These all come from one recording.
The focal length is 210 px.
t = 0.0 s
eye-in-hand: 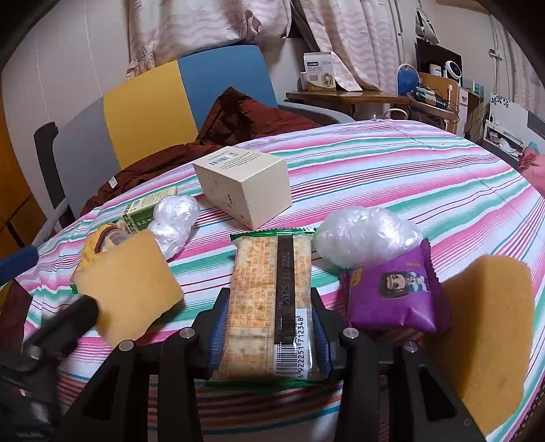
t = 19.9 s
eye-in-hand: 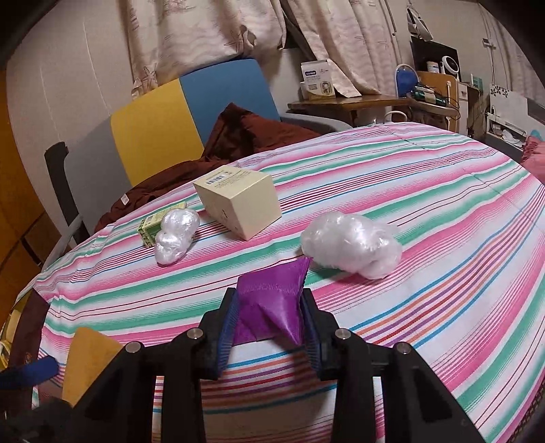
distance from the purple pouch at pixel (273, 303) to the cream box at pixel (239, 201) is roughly 109 millimetres
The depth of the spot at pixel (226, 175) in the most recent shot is 231 millimetres.
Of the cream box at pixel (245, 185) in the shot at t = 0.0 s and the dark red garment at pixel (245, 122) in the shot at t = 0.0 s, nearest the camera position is the cream box.
